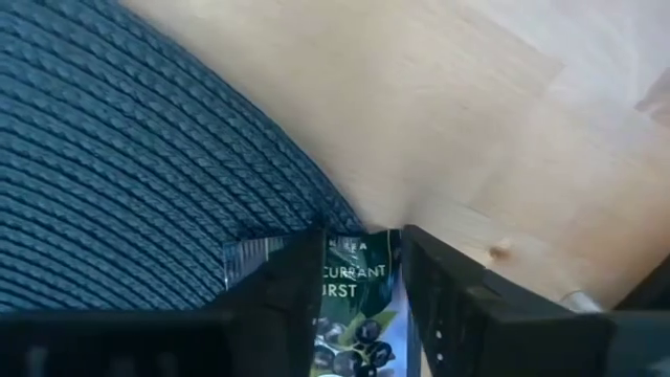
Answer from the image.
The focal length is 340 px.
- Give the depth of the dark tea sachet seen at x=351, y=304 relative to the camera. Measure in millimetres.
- About 102 mm.
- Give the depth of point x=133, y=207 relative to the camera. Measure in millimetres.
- About 90 mm.
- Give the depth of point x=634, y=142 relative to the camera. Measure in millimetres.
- About 98 mm.
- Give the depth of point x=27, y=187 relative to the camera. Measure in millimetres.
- About 86 mm.
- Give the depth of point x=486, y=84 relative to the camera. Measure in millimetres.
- About 87 mm.
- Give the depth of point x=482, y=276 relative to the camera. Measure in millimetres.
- About 71 mm.
